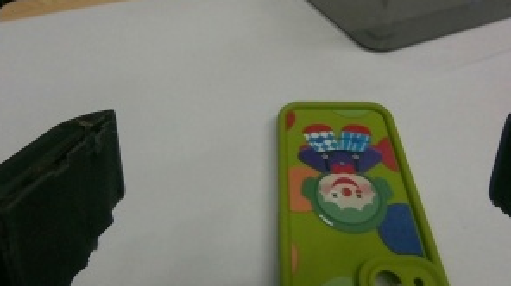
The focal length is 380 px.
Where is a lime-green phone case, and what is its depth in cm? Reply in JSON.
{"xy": [361, 262], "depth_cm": 17.4}
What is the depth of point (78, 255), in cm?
7.0
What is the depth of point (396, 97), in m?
0.279
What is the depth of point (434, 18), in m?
0.319
